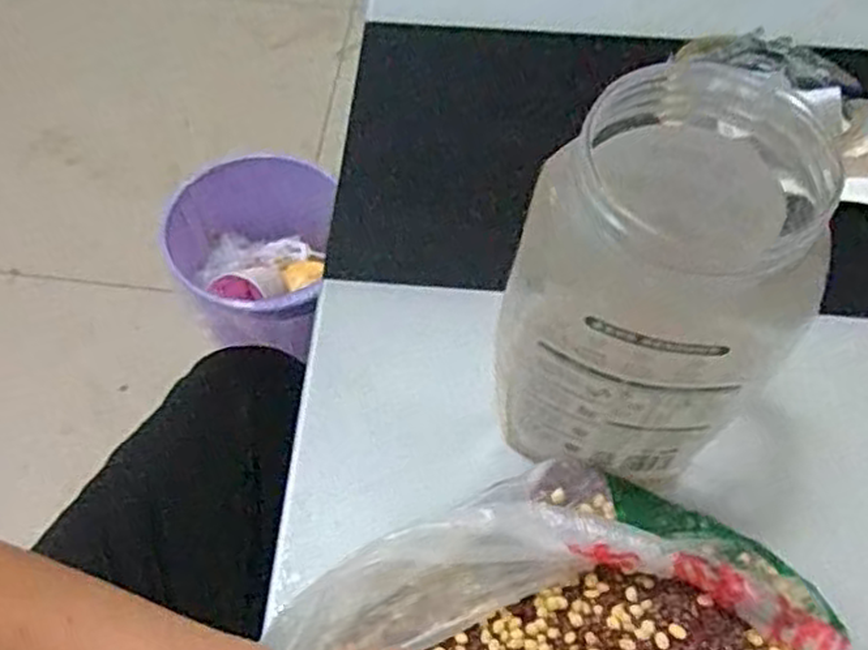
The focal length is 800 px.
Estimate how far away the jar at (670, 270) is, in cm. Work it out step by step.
Endpoints: (718, 61), (620, 478)
Real size ≈ 23.2 cm
Apparent size = √((718 - 620)² + (478 - 61)²) = 428 px
Distance = focal length × real size / apparent size = 800 × 23.2 / 428 = 43.4 cm
